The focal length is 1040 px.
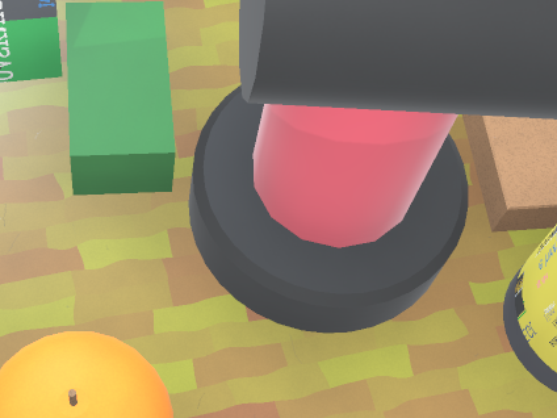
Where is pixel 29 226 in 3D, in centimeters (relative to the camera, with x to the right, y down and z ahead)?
(-10.2, 0.7, 42.6)

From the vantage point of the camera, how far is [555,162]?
1.471 ft

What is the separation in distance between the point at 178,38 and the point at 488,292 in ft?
0.589

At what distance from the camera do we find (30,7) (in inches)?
16.30

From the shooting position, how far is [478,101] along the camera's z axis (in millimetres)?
298

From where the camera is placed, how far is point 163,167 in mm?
423

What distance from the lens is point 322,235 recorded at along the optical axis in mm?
396

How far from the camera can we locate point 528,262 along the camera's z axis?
421mm

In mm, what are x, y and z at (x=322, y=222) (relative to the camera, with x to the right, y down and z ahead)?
(16, 5, 386)

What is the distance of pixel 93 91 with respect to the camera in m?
0.422

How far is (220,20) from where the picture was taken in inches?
19.19

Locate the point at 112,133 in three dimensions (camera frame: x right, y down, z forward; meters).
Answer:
(-0.066, -0.030, 0.414)

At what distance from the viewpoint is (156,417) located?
34.6 centimetres
